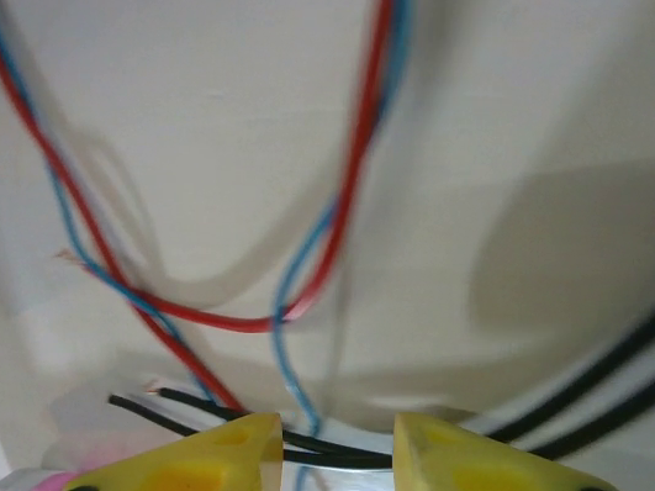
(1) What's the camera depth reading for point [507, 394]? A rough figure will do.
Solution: 3 in.
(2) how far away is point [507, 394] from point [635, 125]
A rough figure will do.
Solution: 2 in.
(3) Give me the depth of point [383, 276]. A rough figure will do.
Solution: 4 in.
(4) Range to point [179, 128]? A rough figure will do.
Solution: 4 in.
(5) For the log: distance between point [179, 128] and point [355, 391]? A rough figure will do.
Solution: 3 in.
